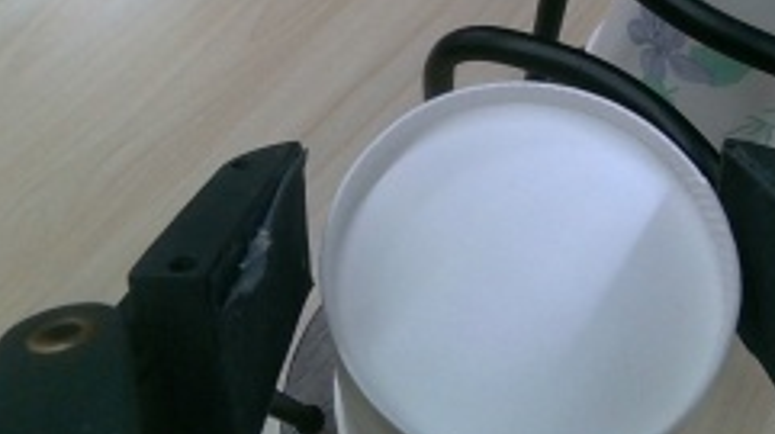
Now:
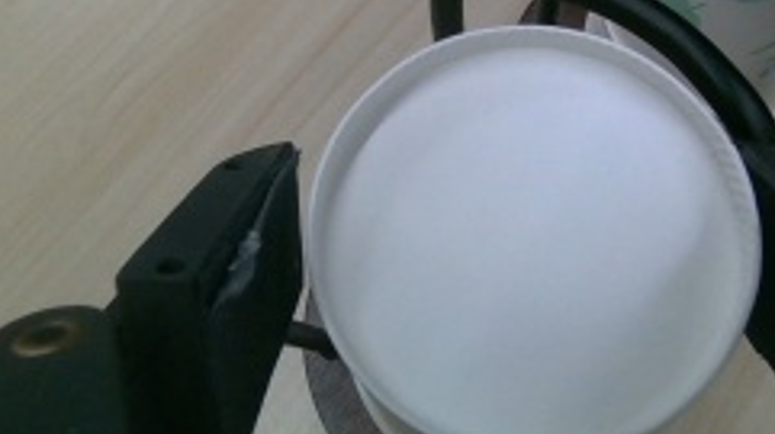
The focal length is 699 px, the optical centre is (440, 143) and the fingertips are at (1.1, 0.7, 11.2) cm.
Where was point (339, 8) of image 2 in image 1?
[333, 88]
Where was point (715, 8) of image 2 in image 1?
[688, 91]
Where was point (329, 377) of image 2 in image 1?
out of view
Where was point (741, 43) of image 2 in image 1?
[714, 126]
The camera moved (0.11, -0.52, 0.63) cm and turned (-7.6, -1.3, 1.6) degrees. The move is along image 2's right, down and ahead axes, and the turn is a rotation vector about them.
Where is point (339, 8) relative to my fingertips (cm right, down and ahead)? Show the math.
In image 1: (333, 88)
Lens distortion: small, but the parallax is too slight for a reliable depth
Depth ≈ 26.3 cm
Right of the camera = (x - centre x) · depth / focal length = (339 - 440) · 26.3 / 699 = -3.8 cm
Down from the camera = (y - centre y) · depth / focal length = (8 - 143) · 26.3 / 699 = -5.1 cm
Offset = (right, down, depth) - fingertips = (-3.8, -5.1, 26.3) - (1.1, 0.7, 11.2) = (-4.9, -5.8, 15.1) cm
If I closed now, would that point be between the fingertips? no
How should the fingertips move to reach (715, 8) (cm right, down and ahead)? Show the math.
In image 1: (688, 91)
Lens distortion: small, but the parallax is too slight for a reliable depth
Depth ≈ 14.6 cm
Right of the camera = (x - centre x) · depth / focal length = (715 - 440) · 14.6 / 699 = 5.7 cm
Down from the camera = (y - centre y) · depth / focal length = (8 - 143) · 14.6 / 699 = -2.8 cm
Offset = (right, down, depth) - fingertips = (5.7, -2.8, 14.6) - (1.1, 0.7, 11.2) = (4.6, -3.5, 3.4) cm
If I closed now, would that point be between the fingertips? no
